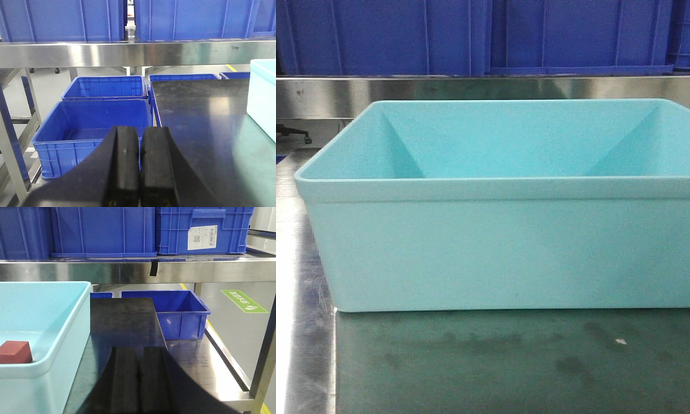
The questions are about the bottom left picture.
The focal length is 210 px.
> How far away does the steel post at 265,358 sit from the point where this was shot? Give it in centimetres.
Around 71.0 centimetres
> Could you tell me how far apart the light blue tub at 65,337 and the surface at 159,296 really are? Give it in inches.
Around 39.3 inches
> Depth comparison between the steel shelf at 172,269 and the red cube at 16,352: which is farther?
The steel shelf
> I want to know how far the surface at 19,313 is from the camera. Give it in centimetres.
Around 40.2 centimetres
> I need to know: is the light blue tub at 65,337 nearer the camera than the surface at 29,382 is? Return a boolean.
False
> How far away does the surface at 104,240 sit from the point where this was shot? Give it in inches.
Around 27.2 inches
